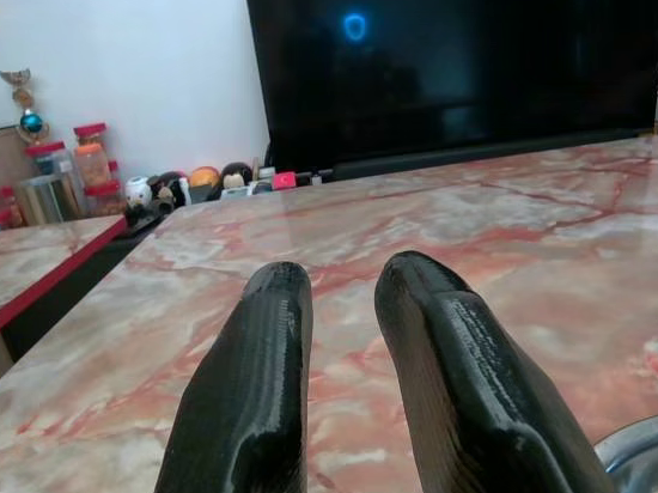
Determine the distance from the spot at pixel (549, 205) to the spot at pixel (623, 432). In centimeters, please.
Roughly 42.7 cm.
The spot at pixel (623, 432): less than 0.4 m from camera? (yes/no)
yes
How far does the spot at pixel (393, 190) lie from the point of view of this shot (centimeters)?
It's roughly 73.8 cm from the lens.
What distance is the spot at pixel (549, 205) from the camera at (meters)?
It's about 0.571 m away.
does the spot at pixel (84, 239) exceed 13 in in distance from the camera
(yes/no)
yes
